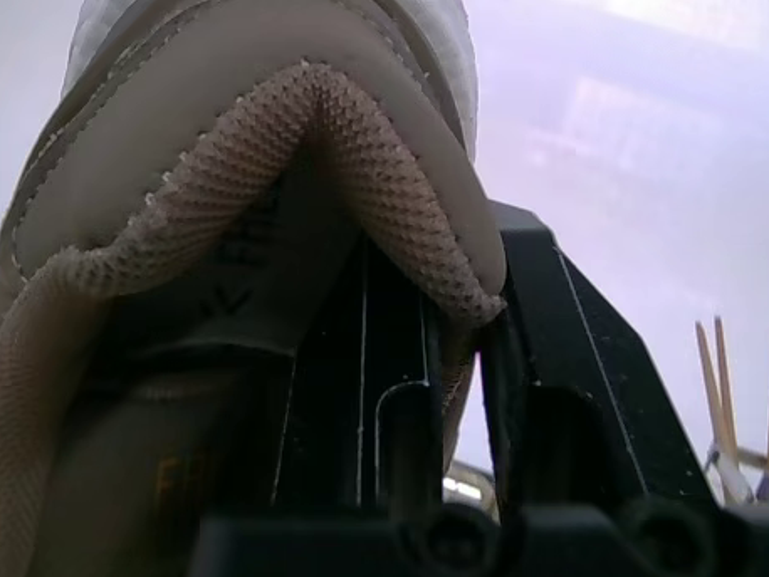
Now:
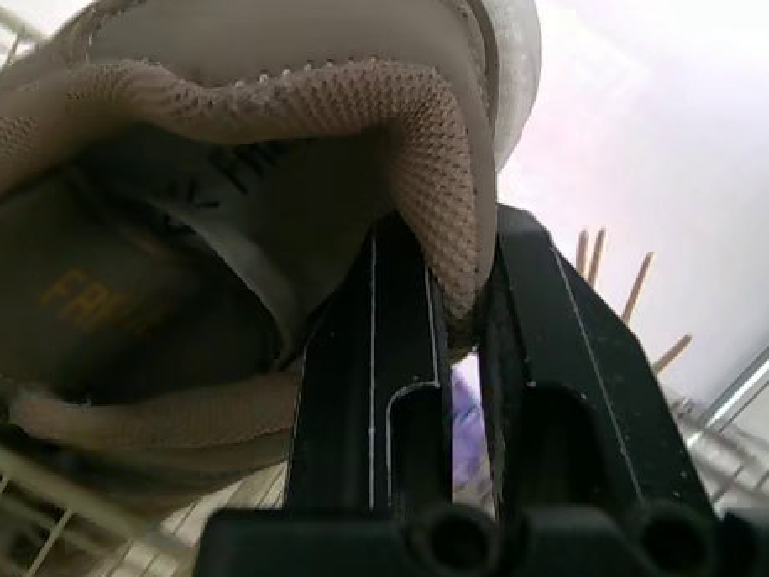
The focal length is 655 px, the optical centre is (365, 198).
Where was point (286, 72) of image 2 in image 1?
moved
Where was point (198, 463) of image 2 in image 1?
out of view
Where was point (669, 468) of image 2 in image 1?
on the gripper
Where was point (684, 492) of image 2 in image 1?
on the gripper
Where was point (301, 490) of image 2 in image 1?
on the gripper
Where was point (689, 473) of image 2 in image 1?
on the gripper
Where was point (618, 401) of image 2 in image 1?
on the gripper
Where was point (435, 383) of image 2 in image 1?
on the gripper
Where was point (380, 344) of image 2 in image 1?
on the gripper
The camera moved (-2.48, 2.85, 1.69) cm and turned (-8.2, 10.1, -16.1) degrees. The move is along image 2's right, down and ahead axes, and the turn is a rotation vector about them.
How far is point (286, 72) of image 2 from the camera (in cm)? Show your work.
In image 1: it moved, so can't triangulate
Estimated depth ≈ 6.6 cm
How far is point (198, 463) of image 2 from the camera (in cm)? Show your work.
In image 1: out of view, so can't triangulate
Estimated depth ≈ 11.0 cm
